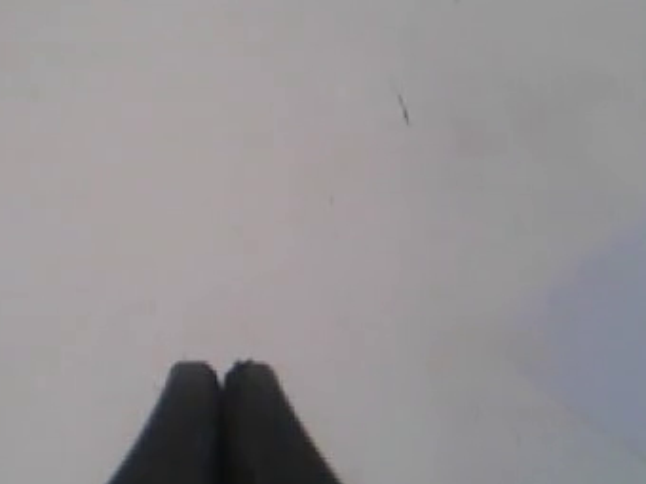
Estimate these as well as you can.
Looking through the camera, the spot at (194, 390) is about 10.8 centimeters away.
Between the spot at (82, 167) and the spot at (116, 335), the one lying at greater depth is the spot at (82, 167).
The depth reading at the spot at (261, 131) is 47.4 centimeters.
